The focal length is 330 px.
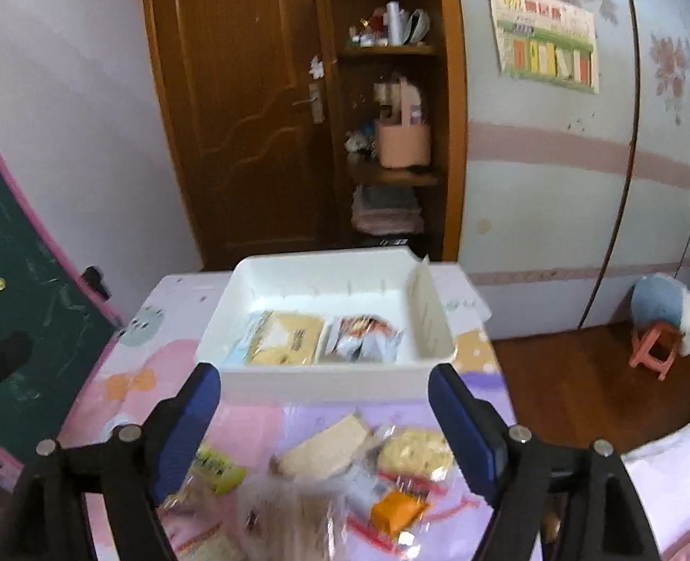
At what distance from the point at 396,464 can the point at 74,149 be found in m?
1.293

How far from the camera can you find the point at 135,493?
4.7 centimetres

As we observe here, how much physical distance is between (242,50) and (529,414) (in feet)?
6.464

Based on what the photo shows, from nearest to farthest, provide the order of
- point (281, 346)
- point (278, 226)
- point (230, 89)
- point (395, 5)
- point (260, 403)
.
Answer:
point (260, 403), point (281, 346), point (395, 5), point (230, 89), point (278, 226)

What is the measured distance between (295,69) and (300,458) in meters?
1.498

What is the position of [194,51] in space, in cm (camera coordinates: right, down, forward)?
(-70.8, -111.9, 114.8)

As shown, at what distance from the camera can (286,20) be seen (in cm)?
109.4

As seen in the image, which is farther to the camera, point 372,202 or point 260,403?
point 372,202

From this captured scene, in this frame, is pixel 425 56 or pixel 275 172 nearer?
pixel 425 56

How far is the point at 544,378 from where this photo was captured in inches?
44.38

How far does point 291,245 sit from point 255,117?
0.729 meters

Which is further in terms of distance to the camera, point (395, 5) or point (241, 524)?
point (395, 5)

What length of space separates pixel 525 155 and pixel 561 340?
0.915 m

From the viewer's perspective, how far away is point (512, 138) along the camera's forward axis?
2.704 ft

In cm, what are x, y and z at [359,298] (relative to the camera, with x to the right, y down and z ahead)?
(2.5, 3.2, 57.5)

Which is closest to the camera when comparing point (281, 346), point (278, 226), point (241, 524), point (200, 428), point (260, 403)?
point (200, 428)

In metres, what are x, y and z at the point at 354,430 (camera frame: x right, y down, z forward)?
(0.013, 0.177, 0.353)

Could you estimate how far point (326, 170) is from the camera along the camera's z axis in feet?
5.032

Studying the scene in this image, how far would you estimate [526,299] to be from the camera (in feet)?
3.888

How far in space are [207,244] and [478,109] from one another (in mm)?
1594

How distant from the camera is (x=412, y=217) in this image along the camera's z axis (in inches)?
50.14

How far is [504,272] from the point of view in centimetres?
111.2

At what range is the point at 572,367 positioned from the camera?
1.143 metres
